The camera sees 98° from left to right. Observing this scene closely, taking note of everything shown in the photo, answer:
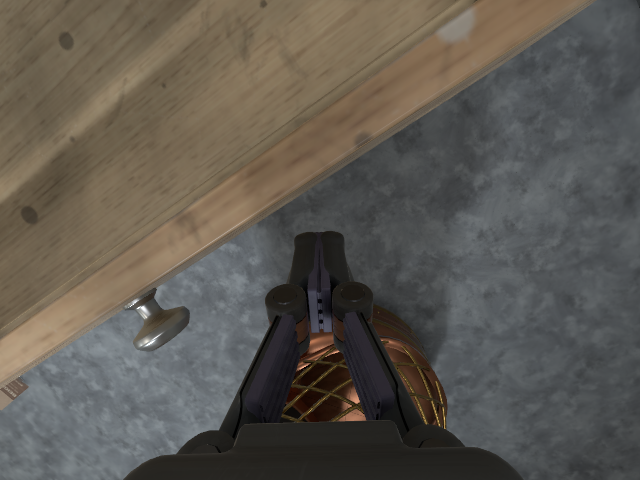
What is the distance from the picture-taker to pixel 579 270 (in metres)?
0.871

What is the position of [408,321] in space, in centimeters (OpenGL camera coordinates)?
(30.7, -28.3, -96.8)

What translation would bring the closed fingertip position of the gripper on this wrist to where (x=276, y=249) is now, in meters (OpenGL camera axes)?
(-0.149, -0.019, -0.815)

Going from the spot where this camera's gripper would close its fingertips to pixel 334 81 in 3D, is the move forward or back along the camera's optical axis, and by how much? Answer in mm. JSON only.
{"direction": "forward", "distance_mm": 35}

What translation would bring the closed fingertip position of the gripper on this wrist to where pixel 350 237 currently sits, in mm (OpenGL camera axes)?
(100, 21, -780)

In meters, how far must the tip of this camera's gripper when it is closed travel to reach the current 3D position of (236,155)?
0.103

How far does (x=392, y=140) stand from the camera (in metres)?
0.833

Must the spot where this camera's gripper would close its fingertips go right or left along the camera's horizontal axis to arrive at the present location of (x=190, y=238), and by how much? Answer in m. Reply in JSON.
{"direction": "left", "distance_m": 0.046}

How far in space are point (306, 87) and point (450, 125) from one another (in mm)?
781

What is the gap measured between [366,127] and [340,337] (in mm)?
73

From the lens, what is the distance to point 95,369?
115.3cm

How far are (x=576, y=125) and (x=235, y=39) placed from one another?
99.9 cm

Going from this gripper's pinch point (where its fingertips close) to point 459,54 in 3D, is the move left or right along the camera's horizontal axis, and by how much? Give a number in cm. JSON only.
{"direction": "right", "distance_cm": 3.9}

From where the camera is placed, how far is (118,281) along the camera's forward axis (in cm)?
10.6

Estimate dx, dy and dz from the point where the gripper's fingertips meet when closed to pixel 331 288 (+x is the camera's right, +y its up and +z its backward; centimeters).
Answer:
(0.5, -0.7, 2.2)

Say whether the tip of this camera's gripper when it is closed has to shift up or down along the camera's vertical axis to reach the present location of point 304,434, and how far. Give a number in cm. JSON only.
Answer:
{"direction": "down", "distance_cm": 2.5}

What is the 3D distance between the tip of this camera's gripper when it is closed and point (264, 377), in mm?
67

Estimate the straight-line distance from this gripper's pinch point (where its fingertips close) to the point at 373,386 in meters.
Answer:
0.069

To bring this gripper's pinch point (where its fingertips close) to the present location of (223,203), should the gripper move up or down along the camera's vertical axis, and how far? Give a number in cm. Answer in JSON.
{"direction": "up", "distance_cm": 2.5}

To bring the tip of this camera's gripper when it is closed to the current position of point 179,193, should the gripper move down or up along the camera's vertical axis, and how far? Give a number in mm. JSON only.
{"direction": "up", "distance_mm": 46}
